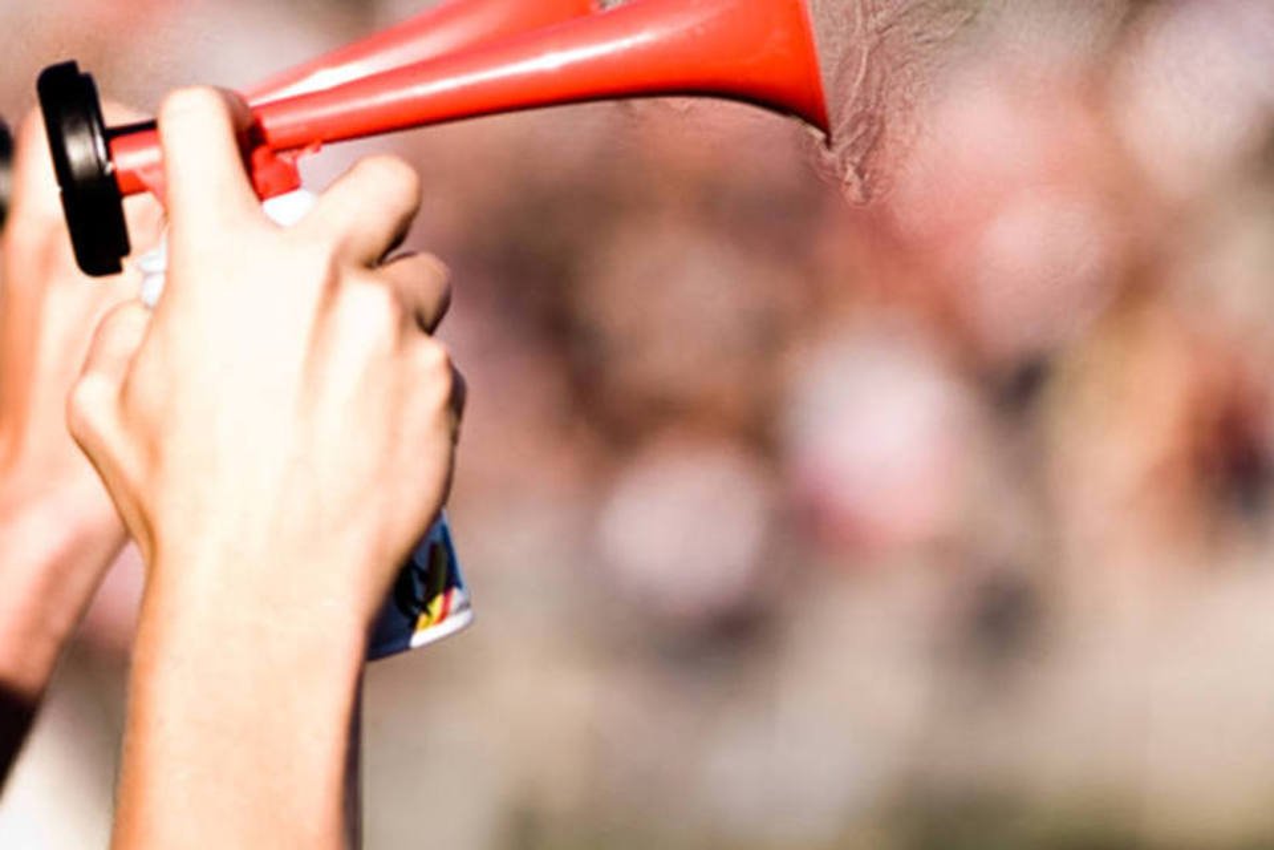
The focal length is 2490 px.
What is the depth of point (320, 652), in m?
0.582
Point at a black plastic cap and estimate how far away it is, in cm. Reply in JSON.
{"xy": [85, 169], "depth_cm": 64.1}
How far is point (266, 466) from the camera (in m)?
0.578
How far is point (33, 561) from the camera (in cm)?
79.9
